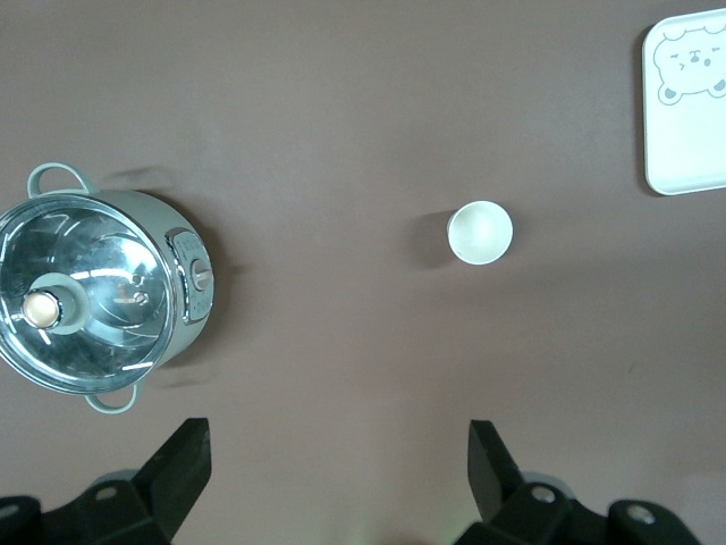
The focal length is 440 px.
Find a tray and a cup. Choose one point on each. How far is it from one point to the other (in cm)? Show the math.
Tray: at (684, 48), depth ≈ 56.2 cm
Cup: at (480, 229), depth ≈ 56.5 cm
Offset across the image ≈ 35.2 cm
Depth offset = 56.5 - 56.2 = 0.3 cm
Distance = √(offset across the image² + depth offset²) = √(35.2² + 0.3²) = 35.2 cm
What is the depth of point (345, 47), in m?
0.58
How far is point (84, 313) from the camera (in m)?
0.51
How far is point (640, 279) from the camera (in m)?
0.62
